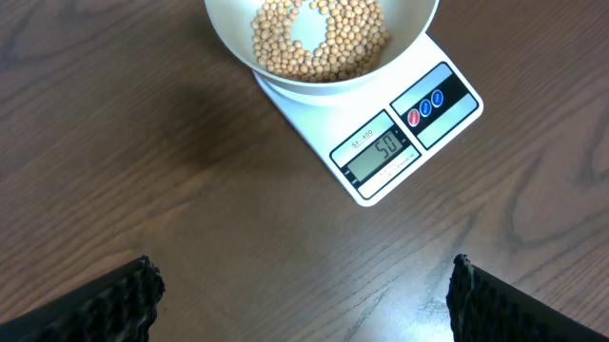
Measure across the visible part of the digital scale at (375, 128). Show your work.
Physical size ≈ 15.4 cm
Opposite edges: (308, 143), (432, 40)
Apparent size = √((432 − 308)² + (143 − 40)²) = 161 px
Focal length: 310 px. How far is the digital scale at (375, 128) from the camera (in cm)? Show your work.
Depth = focal length × physical size / apparent size = 310 × 15.4 / 161 = 29.7 cm
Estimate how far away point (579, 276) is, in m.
0.285
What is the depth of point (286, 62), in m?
0.268
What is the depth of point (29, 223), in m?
0.304
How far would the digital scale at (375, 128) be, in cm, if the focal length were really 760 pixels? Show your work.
Depth = focal length × physical size / apparent size = 760 × 15.4 / 161 = 72.7 cm
